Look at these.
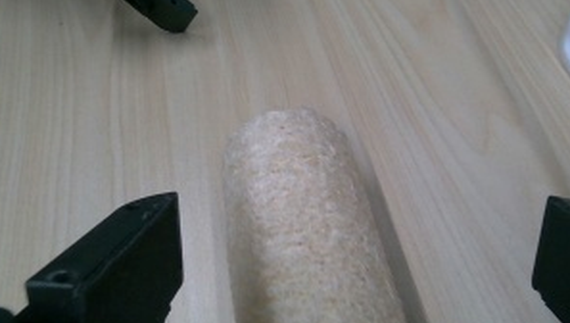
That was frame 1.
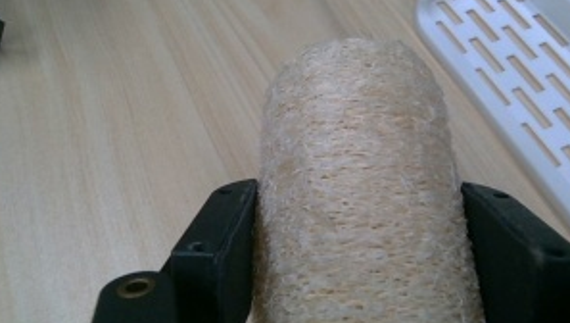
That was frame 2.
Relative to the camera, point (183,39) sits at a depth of 0.200 meters.
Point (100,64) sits 0.195 meters from the camera.
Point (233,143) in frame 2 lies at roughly 0.170 meters from the camera.
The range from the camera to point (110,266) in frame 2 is 0.148 meters.
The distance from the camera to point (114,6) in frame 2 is 0.214 meters.
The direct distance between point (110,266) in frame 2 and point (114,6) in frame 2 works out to 0.132 meters.
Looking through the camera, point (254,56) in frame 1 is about 0.219 meters away.
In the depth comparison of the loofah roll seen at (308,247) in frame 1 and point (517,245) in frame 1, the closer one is the loofah roll seen at (308,247) in frame 1.
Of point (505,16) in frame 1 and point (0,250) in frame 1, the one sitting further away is point (505,16) in frame 1.
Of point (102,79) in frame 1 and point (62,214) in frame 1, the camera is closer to point (62,214) in frame 1.
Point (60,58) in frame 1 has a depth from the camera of 0.238 meters.
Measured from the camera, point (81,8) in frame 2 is 0.215 meters away.
